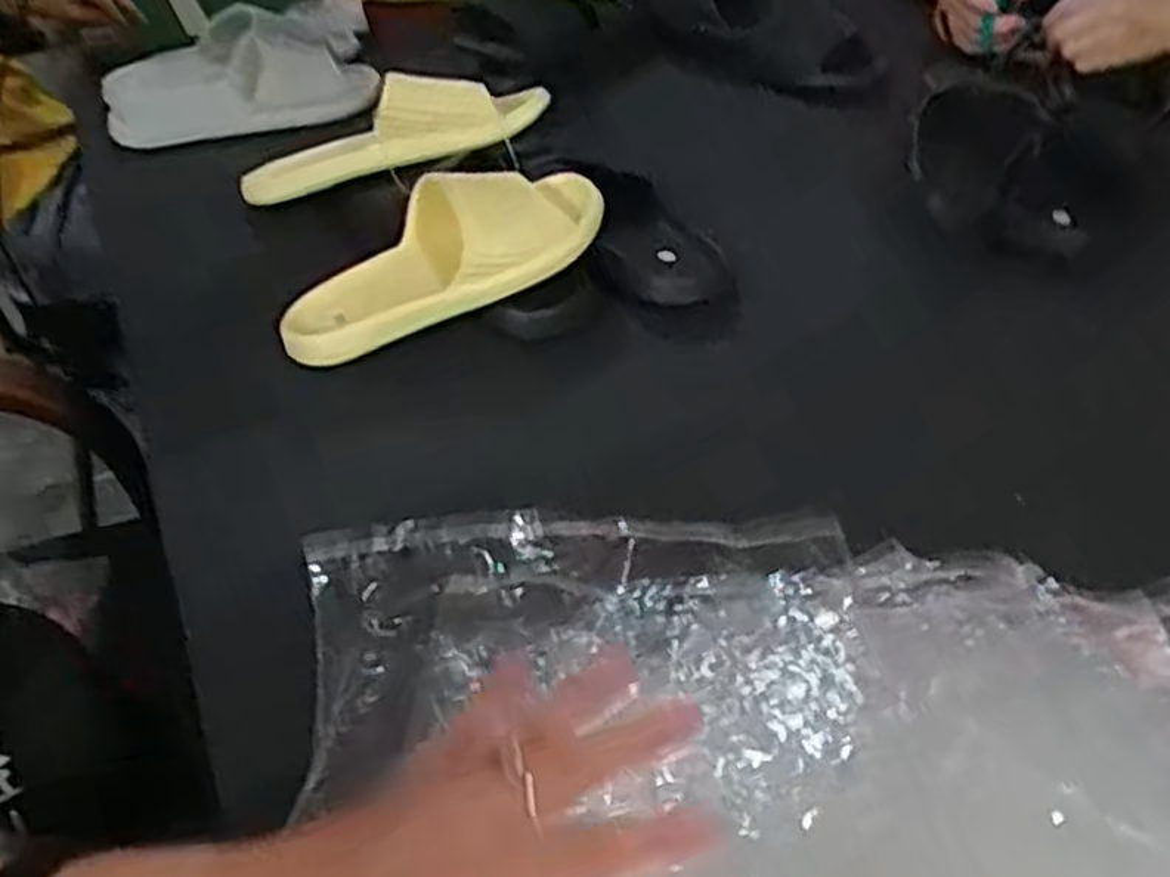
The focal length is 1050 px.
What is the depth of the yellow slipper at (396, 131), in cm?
88.3
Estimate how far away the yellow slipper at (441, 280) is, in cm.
75.5
